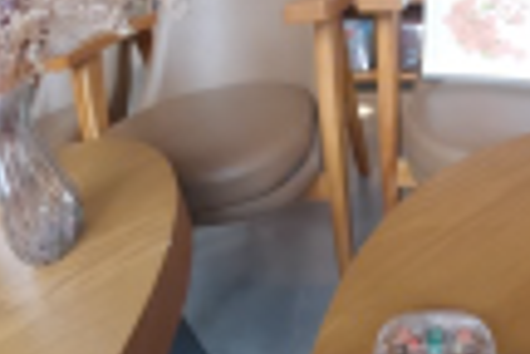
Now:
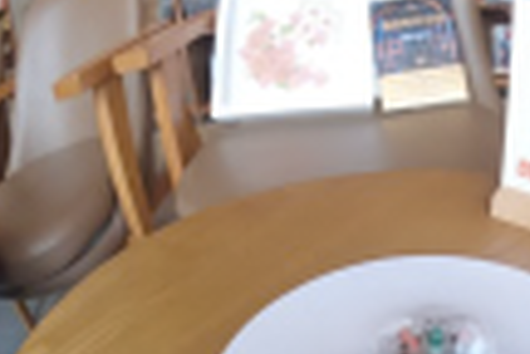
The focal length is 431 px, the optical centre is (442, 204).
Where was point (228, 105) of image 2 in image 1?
[435, 64]
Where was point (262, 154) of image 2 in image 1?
[485, 109]
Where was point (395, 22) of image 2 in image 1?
out of view
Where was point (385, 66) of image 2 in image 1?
out of view
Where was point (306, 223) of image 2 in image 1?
out of view
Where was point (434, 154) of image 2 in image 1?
out of view
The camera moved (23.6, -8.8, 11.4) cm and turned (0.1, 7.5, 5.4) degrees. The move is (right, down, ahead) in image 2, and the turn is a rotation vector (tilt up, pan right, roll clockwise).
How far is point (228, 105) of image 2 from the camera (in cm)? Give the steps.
Match in image 1: (435, 64)
Lens distortion: too large to triangulate
Estimated depth ≈ 68.5 cm
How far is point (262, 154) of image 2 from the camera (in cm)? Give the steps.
Match in image 1: (485, 109)
Lens distortion: too large to triangulate
Estimated depth ≈ 61.0 cm
